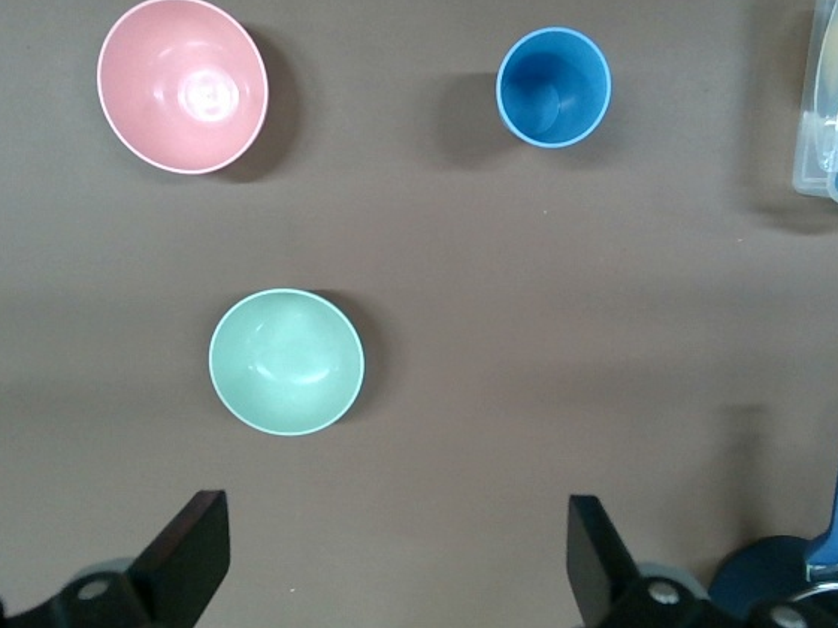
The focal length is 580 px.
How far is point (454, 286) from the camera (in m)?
0.55
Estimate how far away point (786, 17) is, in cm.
50.4
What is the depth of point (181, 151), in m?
0.49
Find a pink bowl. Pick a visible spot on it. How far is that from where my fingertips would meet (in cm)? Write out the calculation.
Where the fingertips would meet: at (403, 507), depth ≈ 16.4 cm
Pink bowl: at (184, 84), depth ≈ 49.6 cm
Forward = object depth - fingertip depth = 49.6 - 16.4 = 33.2 cm
Right of the fingertips ≈ -21.1 cm
Down from the fingertips ≈ -24.3 cm
Distance = √(forward² + right² + down²) = √(33.2² + (-21.1)² + (-24.3)²) = 46.2 cm
